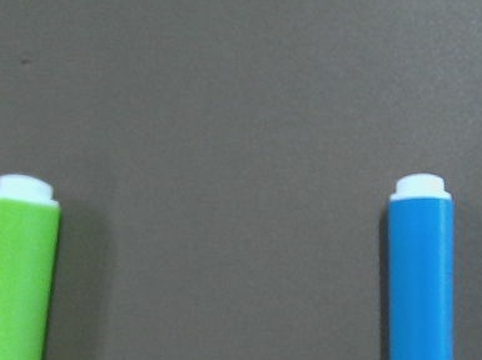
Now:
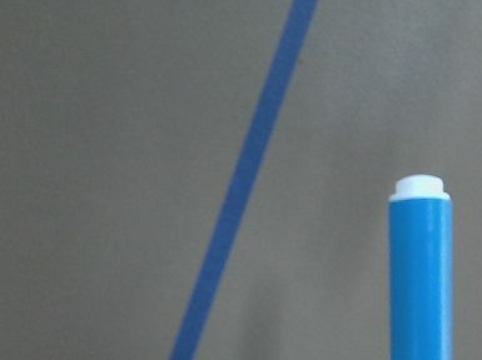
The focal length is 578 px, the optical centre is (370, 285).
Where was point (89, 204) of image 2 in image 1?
out of view
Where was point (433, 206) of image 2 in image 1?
moved
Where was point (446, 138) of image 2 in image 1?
out of view
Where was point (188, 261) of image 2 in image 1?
out of view
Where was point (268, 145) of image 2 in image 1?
out of view
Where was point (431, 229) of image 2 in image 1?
moved
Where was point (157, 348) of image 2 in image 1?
out of view
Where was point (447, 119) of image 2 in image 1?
out of view
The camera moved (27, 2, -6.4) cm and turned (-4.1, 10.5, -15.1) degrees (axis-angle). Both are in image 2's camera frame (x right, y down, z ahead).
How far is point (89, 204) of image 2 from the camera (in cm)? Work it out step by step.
Match in image 1: out of view, so can't triangulate
Depth ≈ 24.1 cm
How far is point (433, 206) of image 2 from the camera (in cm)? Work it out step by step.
Match in image 1: it moved, so can't triangulate
Depth ≈ 12.6 cm
